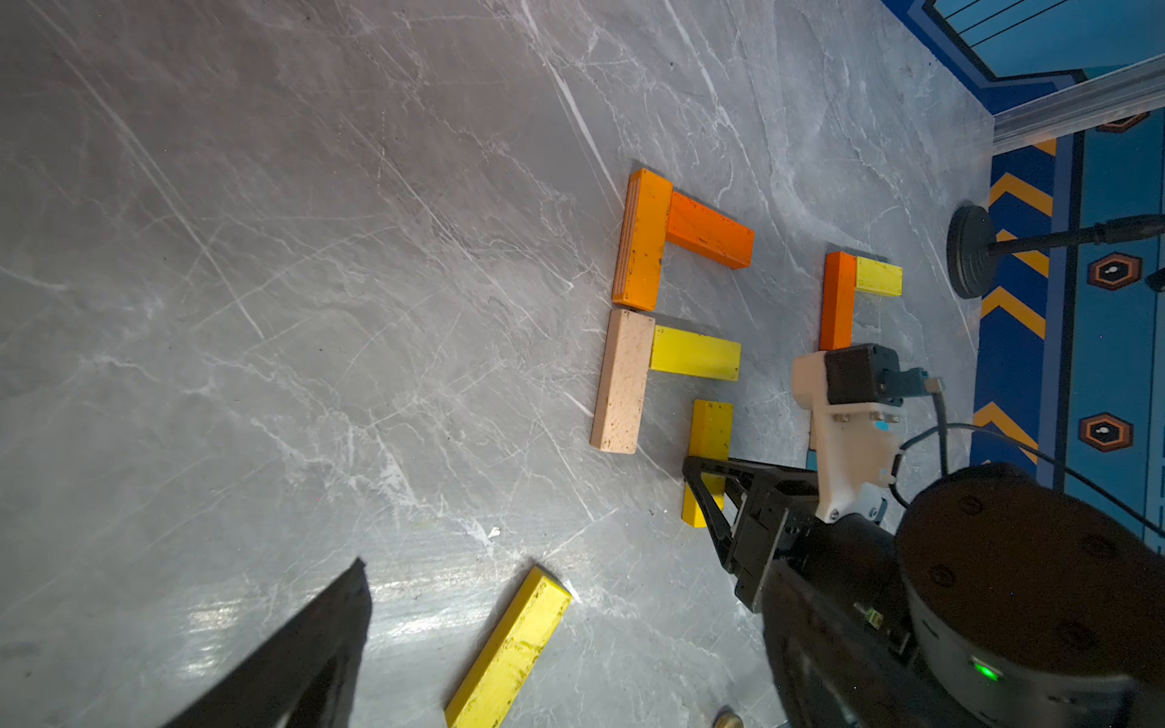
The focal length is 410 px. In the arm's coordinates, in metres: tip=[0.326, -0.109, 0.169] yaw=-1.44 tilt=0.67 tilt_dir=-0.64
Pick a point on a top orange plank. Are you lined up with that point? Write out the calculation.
Top orange plank: pixel (709, 230)
Where the gripper would land if lowered straight down: (438, 454)
Offset right in the picture ≈ 0.193 m
Offset up in the picture ≈ 0.138 m
Picture right, in the arm's axes = (cos(yaw), sin(yaw)) = (cos(-1.44), sin(-1.44)) = (0.130, -0.991)
Picture up, in the arm's axes = (-sin(yaw), cos(yaw)) = (0.991, 0.130)
Move = offset right · picture right + offset up · picture up = 0.193 · (0.130, -0.991) + 0.138 · (0.991, 0.130) = (0.162, -0.173) m
Target = tip + move = (0.326, -0.109) + (0.162, -0.173) = (0.488, -0.282) m
Distance to move = √(0.162² + (-0.173)²) = 0.237 m
Lined up (within 0.02 m)? 0.237 ≥ 0.02, so no
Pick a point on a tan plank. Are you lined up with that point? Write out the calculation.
Tan plank: pixel (621, 381)
Where the gripper would land if lowered straight down: (438, 454)
Offset right in the picture ≈ 0.114 m
Offset up in the picture ≈ 0.035 m
Picture right, in the arm's axes = (cos(yaw), sin(yaw)) = (cos(-1.44), sin(-1.44)) = (0.130, -0.991)
Picture up, in the arm's axes = (-sin(yaw), cos(yaw)) = (0.991, 0.130)
Move = offset right · picture right + offset up · picture up = 0.114 · (0.130, -0.991) + 0.035 · (0.991, 0.130) = (0.050, -0.108) m
Target = tip + move = (0.326, -0.109) + (0.050, -0.108) = (0.376, -0.217) m
Distance to move = √(0.050² + (-0.108)²) = 0.119 m
Lined up (within 0.02 m)? 0.119 ≥ 0.02, so no
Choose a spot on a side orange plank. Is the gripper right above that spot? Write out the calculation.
Side orange plank: pixel (640, 239)
Where the gripper would land if lowered straight down: (438, 454)
Offset right in the picture ≈ 0.128 m
Offset up in the picture ≈ 0.124 m
Picture right, in the arm's axes = (cos(yaw), sin(yaw)) = (cos(-1.44), sin(-1.44)) = (0.130, -0.991)
Picture up, in the arm's axes = (-sin(yaw), cos(yaw)) = (0.991, 0.130)
Move = offset right · picture right + offset up · picture up = 0.128 · (0.130, -0.991) + 0.124 · (0.991, 0.130) = (0.140, -0.111) m
Target = tip + move = (0.326, -0.109) + (0.140, -0.111) = (0.466, -0.220) m
Distance to move = √(0.140² + (-0.111)²) = 0.179 m
Lined up (within 0.02 m)? 0.179 ≥ 0.02, so no
